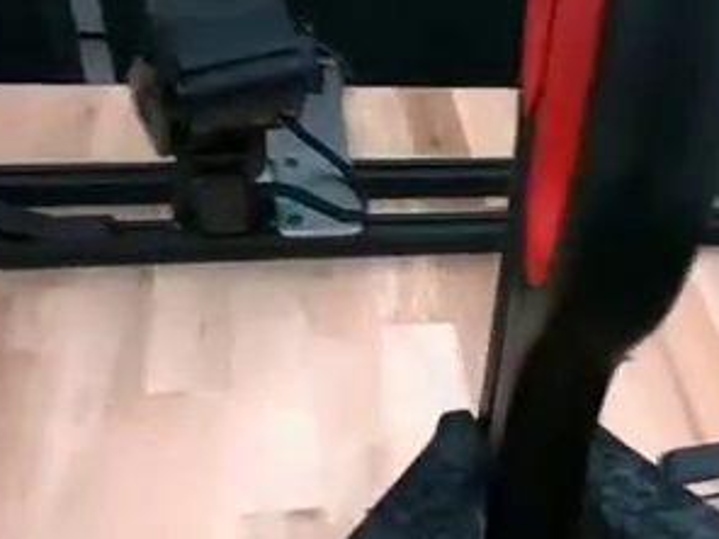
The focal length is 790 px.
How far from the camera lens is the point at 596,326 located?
0.06 m

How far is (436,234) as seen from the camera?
514 mm

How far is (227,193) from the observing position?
0.47 metres

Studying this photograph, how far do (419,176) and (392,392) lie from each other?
0.554 feet

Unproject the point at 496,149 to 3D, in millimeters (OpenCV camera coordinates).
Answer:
(106, -92, 597)

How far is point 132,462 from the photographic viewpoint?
0.41 meters

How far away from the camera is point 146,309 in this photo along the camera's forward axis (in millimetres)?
476

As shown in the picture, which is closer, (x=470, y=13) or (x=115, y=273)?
(x=115, y=273)

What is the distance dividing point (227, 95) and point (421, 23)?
0.98m

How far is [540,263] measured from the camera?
0.07m

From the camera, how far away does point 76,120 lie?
1.932ft

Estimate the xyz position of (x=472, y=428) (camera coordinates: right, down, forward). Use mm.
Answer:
(14, 20, 96)

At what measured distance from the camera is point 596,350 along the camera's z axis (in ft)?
0.22

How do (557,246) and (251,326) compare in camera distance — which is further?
(251,326)

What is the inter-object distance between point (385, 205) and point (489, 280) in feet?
0.29

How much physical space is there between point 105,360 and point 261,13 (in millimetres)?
207

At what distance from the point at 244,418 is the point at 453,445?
352 millimetres

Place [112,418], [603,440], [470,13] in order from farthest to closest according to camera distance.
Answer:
[470,13]
[112,418]
[603,440]

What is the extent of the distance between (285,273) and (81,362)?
0.13 m

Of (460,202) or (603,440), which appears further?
(460,202)

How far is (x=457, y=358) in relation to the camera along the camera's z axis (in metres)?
0.46

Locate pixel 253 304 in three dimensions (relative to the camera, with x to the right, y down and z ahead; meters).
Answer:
(-0.063, 0.022, 0.484)

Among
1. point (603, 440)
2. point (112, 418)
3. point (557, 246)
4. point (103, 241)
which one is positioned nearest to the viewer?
point (557, 246)
